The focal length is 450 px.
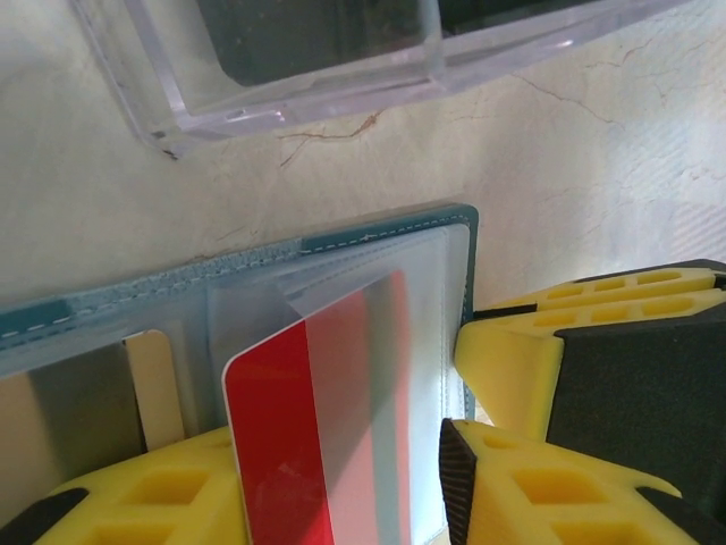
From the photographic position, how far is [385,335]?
104 millimetres

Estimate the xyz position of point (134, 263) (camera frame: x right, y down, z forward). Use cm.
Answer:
(-3.7, -0.2, 7.4)

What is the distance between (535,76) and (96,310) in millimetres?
135

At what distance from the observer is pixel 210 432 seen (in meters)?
0.080

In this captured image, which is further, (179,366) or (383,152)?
(383,152)

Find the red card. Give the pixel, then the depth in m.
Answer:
(284, 454), 0.073 m

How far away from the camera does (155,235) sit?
0.245 ft

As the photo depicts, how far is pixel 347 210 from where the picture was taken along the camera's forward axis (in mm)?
100

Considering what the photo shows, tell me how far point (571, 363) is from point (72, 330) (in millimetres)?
95

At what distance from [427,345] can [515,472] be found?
54 millimetres

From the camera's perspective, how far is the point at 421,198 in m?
0.115

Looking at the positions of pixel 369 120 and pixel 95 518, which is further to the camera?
pixel 369 120

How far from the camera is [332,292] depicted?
0.300ft

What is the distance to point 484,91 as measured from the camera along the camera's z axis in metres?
0.122

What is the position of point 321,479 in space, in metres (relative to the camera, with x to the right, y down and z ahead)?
(-0.006, 0.038, 0.082)

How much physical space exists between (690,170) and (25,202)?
32.0cm

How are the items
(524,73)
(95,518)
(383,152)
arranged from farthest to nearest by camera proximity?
(524,73) > (383,152) > (95,518)

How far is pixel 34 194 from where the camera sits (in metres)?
0.063
